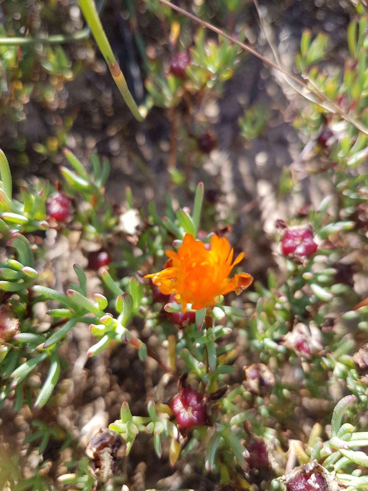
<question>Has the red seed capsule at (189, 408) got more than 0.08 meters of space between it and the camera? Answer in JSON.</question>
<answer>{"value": true}</answer>
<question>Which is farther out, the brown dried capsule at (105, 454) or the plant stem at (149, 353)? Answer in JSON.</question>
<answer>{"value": "plant stem"}</answer>
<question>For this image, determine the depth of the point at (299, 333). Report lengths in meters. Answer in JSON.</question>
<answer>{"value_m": 0.161}</answer>
